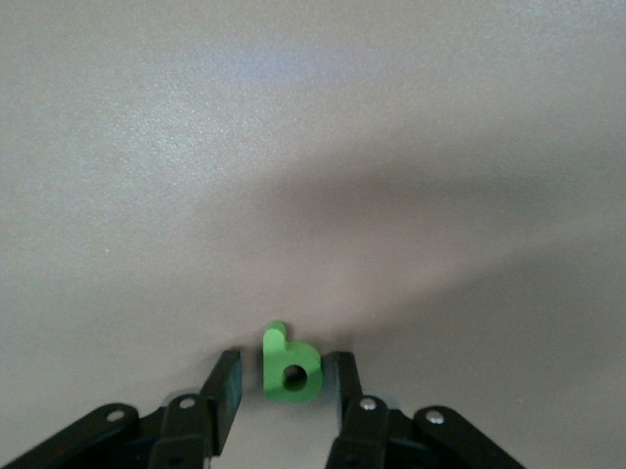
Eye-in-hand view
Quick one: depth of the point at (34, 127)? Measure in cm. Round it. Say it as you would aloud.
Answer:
Fourteen centimetres.
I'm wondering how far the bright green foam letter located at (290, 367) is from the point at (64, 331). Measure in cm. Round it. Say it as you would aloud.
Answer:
Ten centimetres.
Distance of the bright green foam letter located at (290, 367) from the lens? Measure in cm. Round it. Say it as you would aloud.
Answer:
Sixteen centimetres.
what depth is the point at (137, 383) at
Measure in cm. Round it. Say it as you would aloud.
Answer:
Sixteen centimetres.
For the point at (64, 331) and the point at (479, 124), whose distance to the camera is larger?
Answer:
The point at (64, 331).
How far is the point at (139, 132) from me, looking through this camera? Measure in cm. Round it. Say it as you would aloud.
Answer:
Fourteen centimetres.
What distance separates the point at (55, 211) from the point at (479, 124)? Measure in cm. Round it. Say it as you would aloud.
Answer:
Seventeen centimetres.
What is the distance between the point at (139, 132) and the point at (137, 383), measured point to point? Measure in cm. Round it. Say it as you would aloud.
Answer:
Eleven centimetres.
